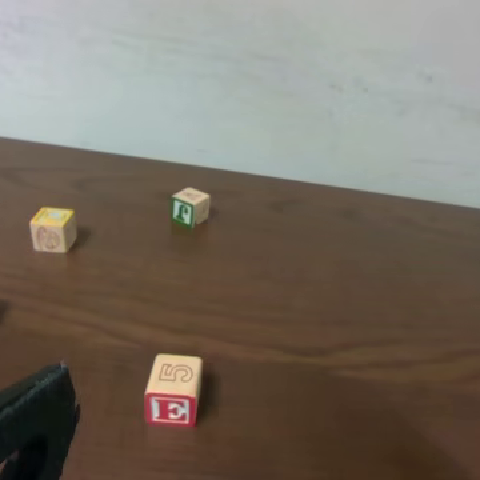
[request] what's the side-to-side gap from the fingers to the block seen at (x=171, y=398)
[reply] To be in line with the block seen at (x=171, y=398), the fingertips should slide 64 mm to the left.
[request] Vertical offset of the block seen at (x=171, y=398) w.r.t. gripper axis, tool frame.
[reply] To bring the jaws onto the block seen at (x=171, y=398) vertically in the wrist view, the gripper should travel 120 mm down.
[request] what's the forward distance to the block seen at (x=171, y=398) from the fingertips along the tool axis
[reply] In the gripper's forward direction, the gap from the tips to the block seen at (x=171, y=398) measures 120 mm.
